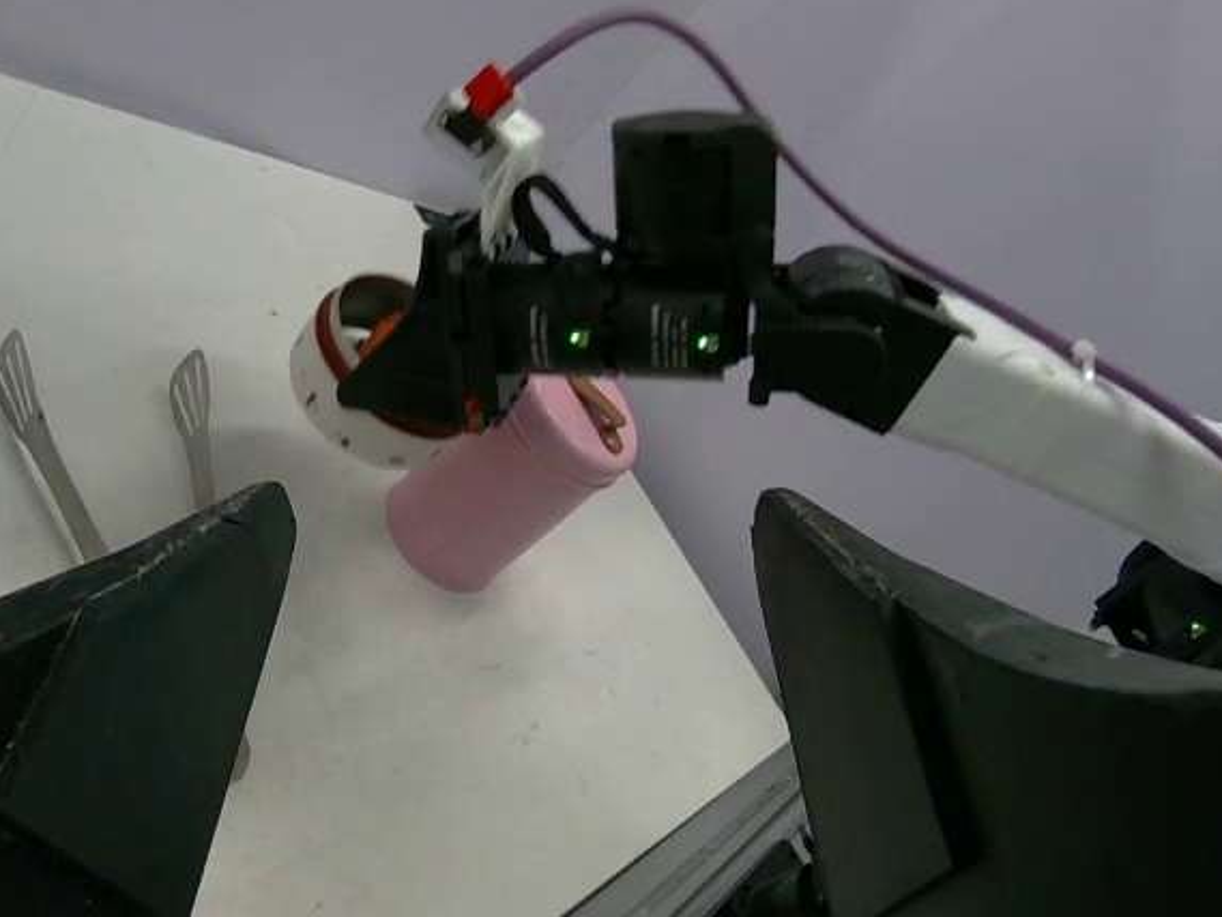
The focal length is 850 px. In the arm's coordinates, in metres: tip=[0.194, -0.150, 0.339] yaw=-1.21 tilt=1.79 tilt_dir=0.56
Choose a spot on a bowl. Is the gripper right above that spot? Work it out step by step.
Bowl: at (318, 383)
Spot straight below the gripper: below the image
Error right in the image ≈ 0.006 m
Error up in the image ≈ 0.282 m
Image right, in the arm's axes = (cos(yaw), sin(yaw)) = (cos(-1.21), sin(-1.21)) = (0.353, -0.936)
Image up, in the arm's axes = (-sin(yaw), cos(yaw)) = (0.936, 0.353)
Move = error right × image right + error up × image up = 0.006 × (0.353, -0.936) + 0.282 × (0.936, 0.353) = (0.266, 0.094) m
Goal = tip + move = (0.194, -0.150) + (0.266, 0.094) = (0.460, -0.056) m
Length of the move = √(0.266² + 0.094²) = 0.282 m
Lined up (within 0.02 m)? 0.282 ≥ 0.02, so no
